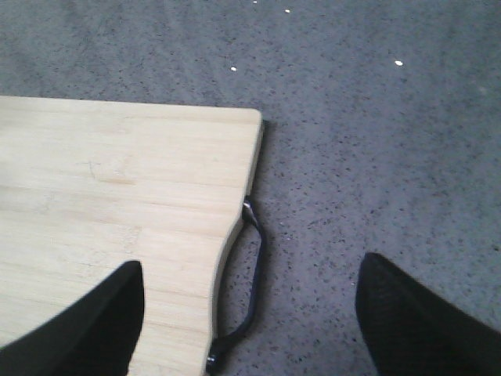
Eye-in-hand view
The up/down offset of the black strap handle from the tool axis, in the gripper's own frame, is 0.094 metres down.
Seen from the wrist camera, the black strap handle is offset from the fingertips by 0.017 metres left.
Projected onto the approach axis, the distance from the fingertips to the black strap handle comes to 0.075 metres.
